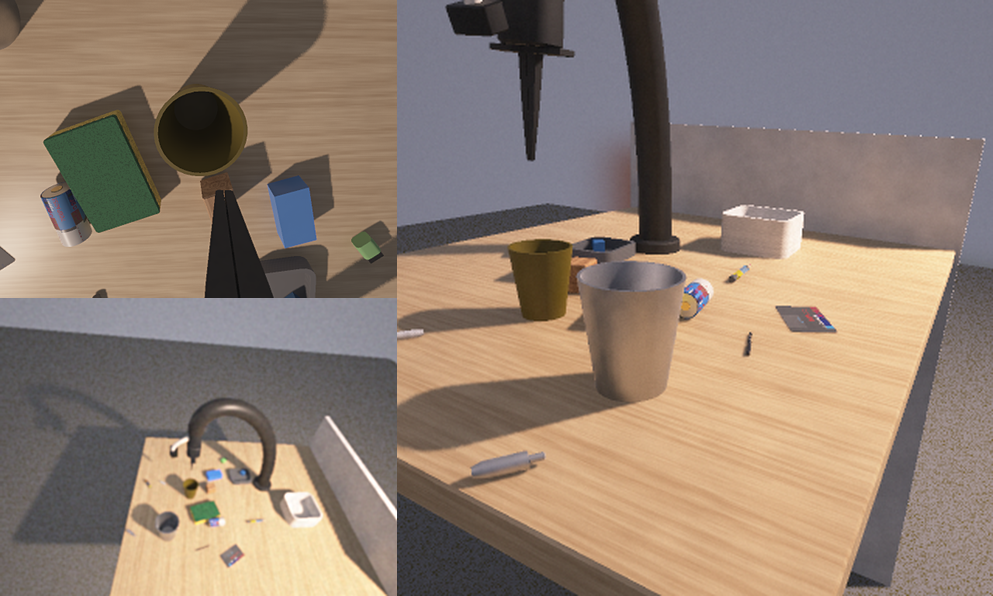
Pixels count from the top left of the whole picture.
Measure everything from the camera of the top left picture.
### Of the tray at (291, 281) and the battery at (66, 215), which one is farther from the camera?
The tray.

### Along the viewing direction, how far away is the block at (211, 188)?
29.6 centimeters.

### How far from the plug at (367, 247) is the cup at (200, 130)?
25.0 centimeters.

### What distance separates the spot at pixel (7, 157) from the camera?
29.7 centimeters.

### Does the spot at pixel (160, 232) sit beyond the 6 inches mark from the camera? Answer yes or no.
Yes.

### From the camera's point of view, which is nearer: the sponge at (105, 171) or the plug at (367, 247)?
The sponge.

